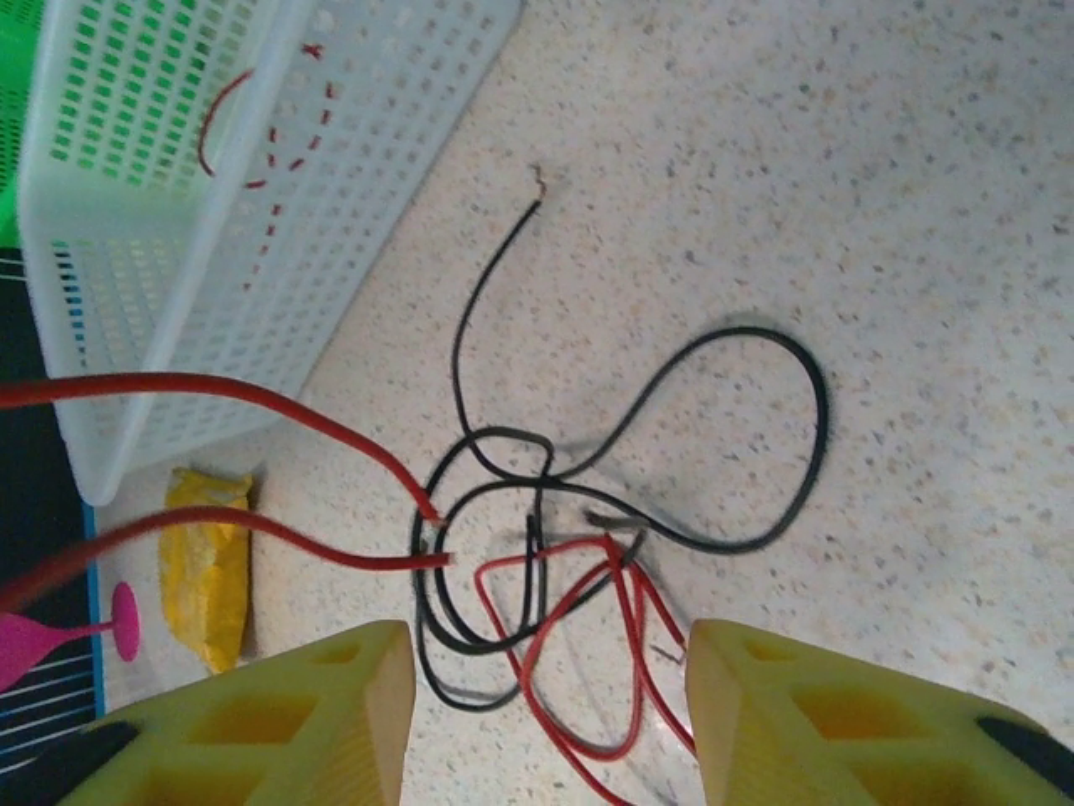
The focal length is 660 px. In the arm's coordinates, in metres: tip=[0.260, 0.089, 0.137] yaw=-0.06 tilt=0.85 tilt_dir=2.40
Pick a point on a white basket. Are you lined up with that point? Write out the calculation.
White basket: at (323, 121)
Going straight down, the gripper lands at: (840, 538)
Offset right in the image ≈ -0.148 m
Offset up in the image ≈ 0.143 m
Image right, in the arm's axes = (cos(yaw), sin(yaw)) = (cos(-0.06), sin(-0.06)) = (0.998, -0.060)
Image up, in the arm's axes = (-sin(yaw), cos(yaw)) = (0.060, 0.998)
Move = offset right × image right + offset up × image up = -0.148 × (0.998, -0.060) + 0.143 × (0.060, 0.998) = (-0.139, 0.152) m
New position = tip + move = (0.260, 0.089) + (-0.139, 0.152) = (0.121, 0.241) m
Distance to move = √((-0.139)² + 0.152²) = 0.206 m
Lined up (within 0.02 m)? 0.206 ≥ 0.02, so no
